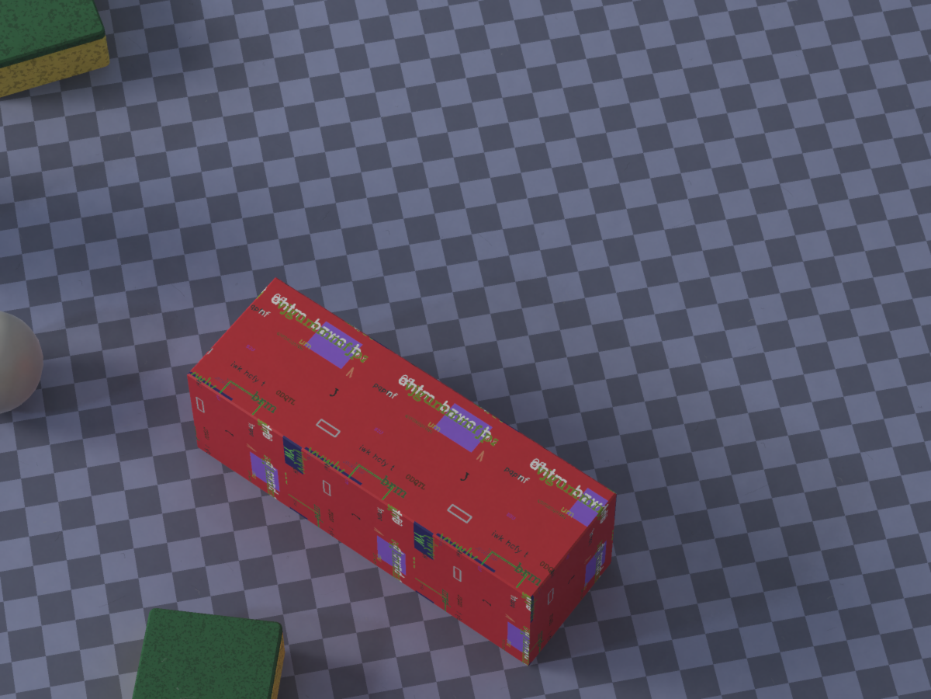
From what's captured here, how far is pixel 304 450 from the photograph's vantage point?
1.391 m

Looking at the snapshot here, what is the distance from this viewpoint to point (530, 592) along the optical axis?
4.441 feet

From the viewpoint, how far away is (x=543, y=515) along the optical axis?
54.07 inches

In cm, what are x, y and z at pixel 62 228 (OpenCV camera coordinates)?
(-19.7, -5.9, 153.3)

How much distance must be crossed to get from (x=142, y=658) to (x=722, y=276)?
345 millimetres

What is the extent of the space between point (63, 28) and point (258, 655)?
14.16 inches

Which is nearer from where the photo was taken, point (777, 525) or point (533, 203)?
point (777, 525)

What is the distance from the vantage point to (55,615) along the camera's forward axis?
1.424 meters

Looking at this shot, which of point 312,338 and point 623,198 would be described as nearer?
point 312,338

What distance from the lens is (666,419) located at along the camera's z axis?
4.845 ft

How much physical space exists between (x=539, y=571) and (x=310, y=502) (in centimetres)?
12.7

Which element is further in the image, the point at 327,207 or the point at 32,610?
the point at 327,207

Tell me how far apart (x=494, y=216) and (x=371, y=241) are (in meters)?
0.062

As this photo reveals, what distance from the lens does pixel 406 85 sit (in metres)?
1.577

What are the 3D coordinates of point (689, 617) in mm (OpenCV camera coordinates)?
(102, 122, 1423)

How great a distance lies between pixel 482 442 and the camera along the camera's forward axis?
1.393m

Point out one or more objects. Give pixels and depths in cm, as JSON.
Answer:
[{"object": "box", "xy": [403, 470], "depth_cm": 138.5}]

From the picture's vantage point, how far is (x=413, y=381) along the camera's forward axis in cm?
140.9
